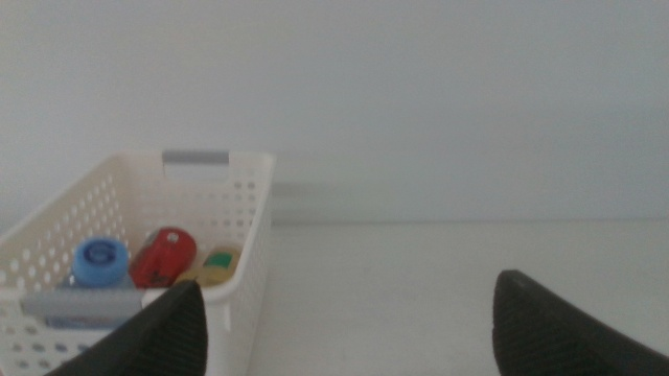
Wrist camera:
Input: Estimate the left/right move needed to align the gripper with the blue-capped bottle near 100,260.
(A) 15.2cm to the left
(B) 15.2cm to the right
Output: A
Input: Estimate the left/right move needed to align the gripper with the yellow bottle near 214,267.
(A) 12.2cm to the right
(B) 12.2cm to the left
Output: B
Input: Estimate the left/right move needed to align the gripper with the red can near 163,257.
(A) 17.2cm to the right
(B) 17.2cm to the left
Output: B
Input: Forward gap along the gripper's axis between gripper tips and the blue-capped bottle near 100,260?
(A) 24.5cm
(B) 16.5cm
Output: B
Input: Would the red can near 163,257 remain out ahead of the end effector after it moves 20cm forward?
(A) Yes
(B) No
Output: A
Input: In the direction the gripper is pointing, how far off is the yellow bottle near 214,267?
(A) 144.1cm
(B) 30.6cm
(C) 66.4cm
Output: B
